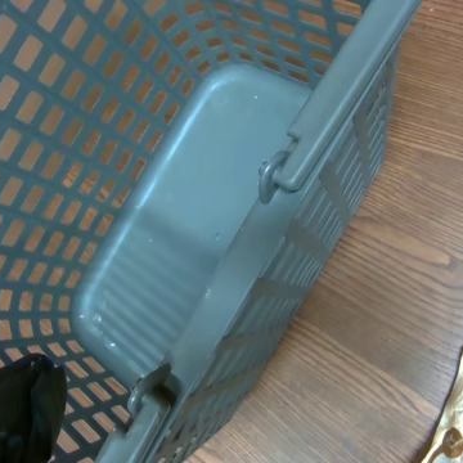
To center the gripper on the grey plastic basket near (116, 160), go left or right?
Left, that's it.
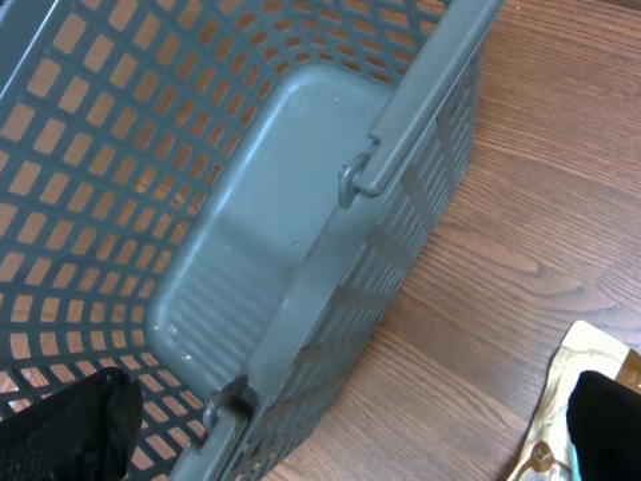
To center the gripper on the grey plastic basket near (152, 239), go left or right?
Left, that's it.
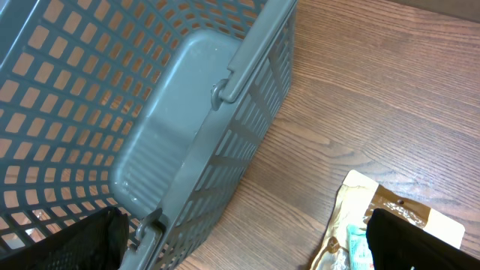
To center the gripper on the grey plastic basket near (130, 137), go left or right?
Left, that's it.
